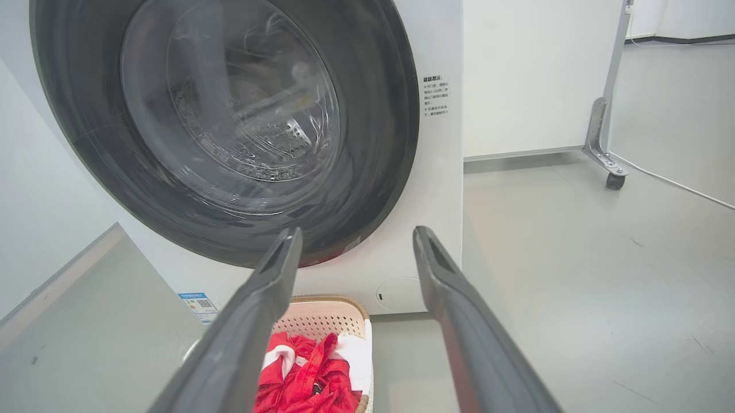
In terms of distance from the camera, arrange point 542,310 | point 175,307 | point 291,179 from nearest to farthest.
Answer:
point 291,179 → point 542,310 → point 175,307

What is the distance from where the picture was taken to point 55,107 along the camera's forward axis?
0.350 meters

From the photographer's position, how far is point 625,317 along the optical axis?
1.803 ft

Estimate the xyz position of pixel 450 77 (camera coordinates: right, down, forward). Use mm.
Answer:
(100, -185, 341)

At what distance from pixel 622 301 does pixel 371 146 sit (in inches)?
24.73

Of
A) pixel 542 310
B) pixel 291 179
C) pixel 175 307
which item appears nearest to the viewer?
pixel 291 179

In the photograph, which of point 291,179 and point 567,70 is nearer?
point 291,179

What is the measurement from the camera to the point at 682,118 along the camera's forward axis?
1.179 metres

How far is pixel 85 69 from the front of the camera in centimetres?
33.8

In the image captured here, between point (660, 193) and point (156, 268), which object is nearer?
point (156, 268)

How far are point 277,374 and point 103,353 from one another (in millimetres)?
639

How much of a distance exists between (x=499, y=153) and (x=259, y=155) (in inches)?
34.31

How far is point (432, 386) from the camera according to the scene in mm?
518

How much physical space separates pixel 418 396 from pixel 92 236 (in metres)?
1.226

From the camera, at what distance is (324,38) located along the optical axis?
0.314 metres

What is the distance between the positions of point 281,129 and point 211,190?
0.160 metres

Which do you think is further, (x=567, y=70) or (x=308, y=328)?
(x=567, y=70)

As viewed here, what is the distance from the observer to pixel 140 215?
0.458 meters

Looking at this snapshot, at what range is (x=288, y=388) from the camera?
0.443m

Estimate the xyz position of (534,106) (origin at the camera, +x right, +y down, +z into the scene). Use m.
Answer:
(0.541, -0.396, 0.903)

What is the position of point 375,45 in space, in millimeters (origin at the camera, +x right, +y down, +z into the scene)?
(9, -201, 305)

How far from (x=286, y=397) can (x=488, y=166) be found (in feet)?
3.594

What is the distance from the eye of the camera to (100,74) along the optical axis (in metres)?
0.347
